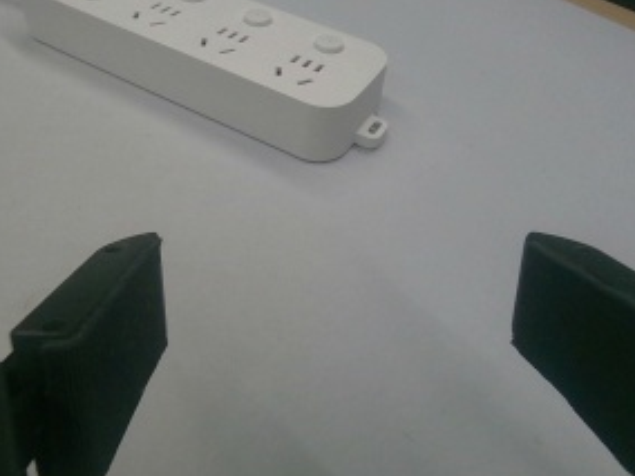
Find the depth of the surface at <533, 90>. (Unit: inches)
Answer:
That's 11.9 in.
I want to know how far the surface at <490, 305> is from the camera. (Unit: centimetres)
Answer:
That's 19.0 cm.
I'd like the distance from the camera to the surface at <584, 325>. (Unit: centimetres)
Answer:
Depth: 8.4 cm.
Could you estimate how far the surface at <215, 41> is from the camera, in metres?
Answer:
About 0.228 m.
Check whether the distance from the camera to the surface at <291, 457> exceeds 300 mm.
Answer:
no
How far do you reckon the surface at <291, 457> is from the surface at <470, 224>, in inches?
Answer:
That's roughly 5.0 in.
